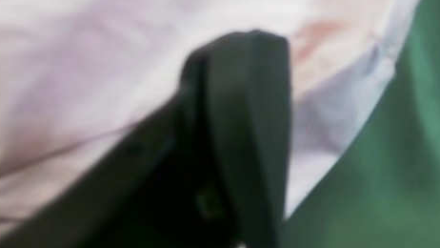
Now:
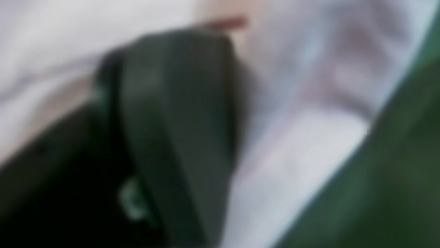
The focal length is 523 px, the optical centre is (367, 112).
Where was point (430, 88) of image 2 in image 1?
[366, 143]
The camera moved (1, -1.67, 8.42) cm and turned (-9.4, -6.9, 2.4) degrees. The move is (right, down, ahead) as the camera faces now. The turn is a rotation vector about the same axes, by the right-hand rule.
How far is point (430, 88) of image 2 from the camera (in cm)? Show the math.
Match in image 1: (366, 143)
Lens distortion: small
Without the rotation = (366, 143) rotated by (9.4, 6.9, -2.4) degrees = (429, 55)
Shift in y = 55 - 88 = -33 px
Pixels from centre = 55 - 112 = -57 px
Depth = (focal length · move down - pixels from centre · move ahead) / shift = (523 · (-1.67) - (-57) · 8.42) / (-33) = (-873.41 - (-479.94)) / (-33) = -393.47 / (-33) = 11.9 cm
